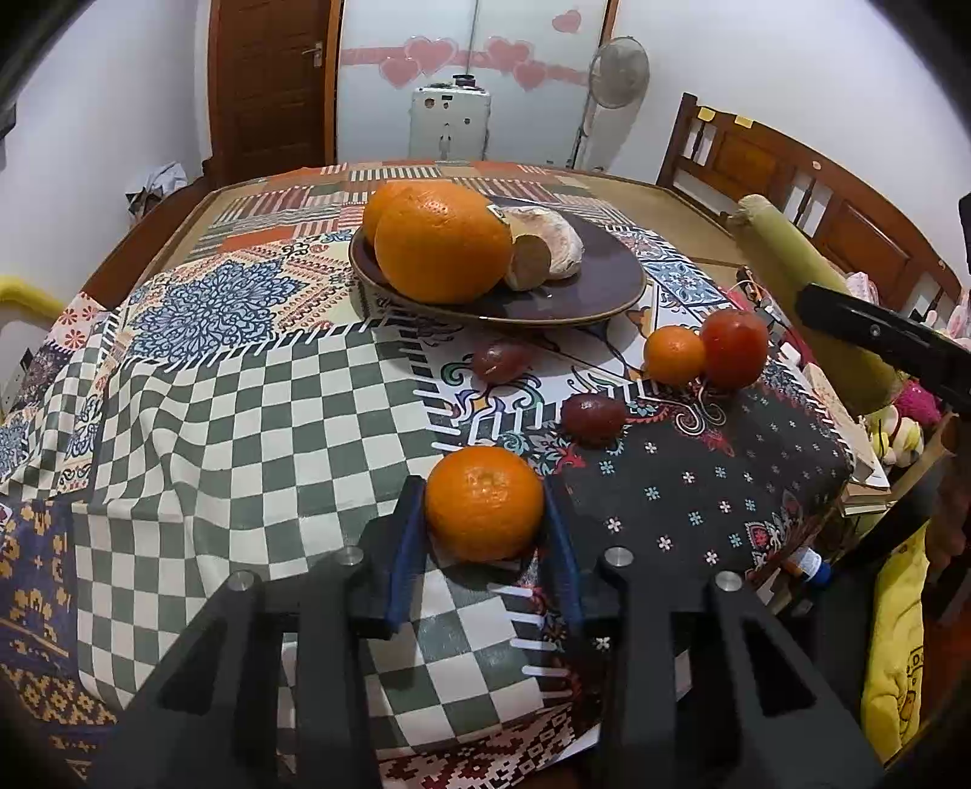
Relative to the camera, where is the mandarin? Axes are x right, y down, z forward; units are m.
(-0.001, 0.030, 0.099)
